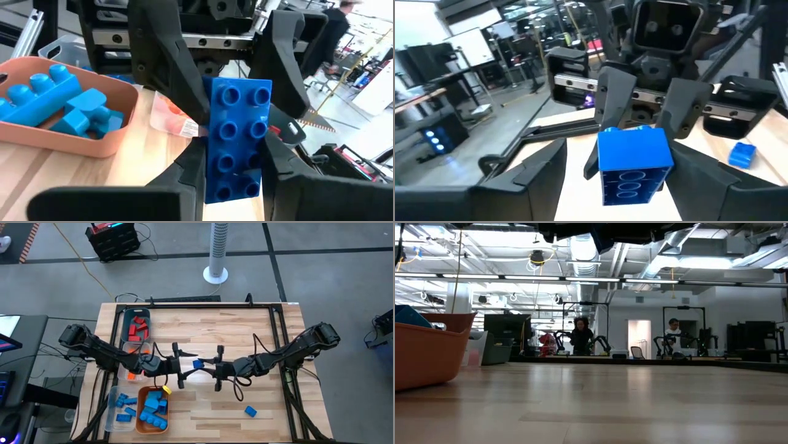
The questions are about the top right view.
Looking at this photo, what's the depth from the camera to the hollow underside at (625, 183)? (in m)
That's 0.100 m.
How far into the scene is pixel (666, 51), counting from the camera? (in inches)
I'd say 6.4 in.
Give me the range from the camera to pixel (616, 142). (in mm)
It's about 93 mm away.
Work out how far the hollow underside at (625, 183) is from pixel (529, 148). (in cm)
The distance is about 60.5 cm.
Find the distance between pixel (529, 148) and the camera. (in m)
Pixel (529, 148) sits about 0.654 m away.
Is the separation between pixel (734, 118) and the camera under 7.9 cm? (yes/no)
No
